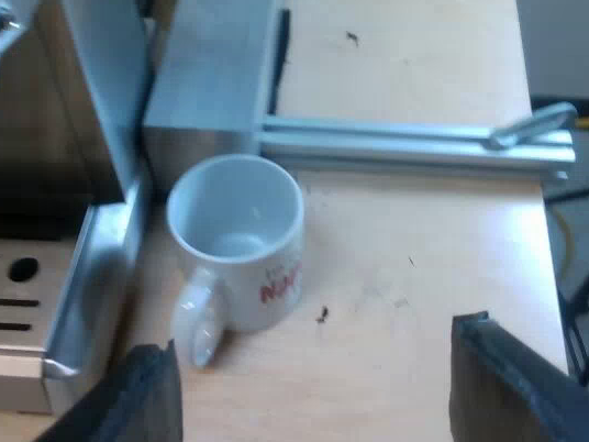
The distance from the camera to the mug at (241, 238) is 460 mm.
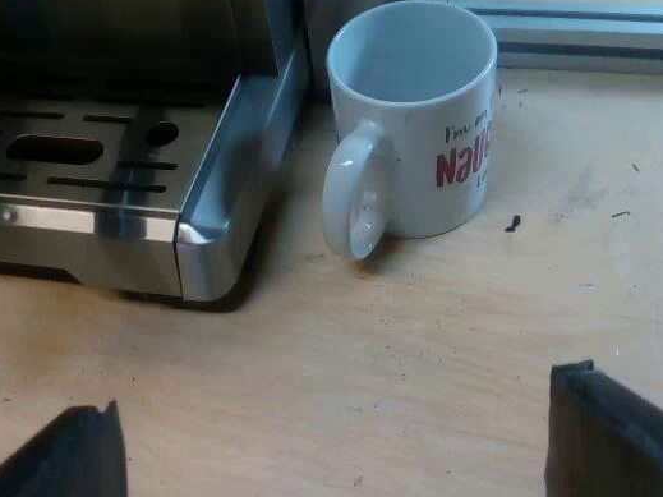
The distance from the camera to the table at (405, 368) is 376 mm.
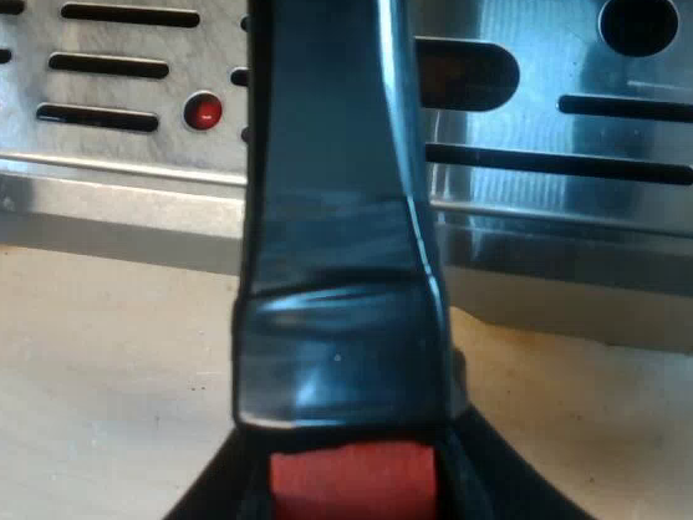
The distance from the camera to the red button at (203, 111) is 210 mm.
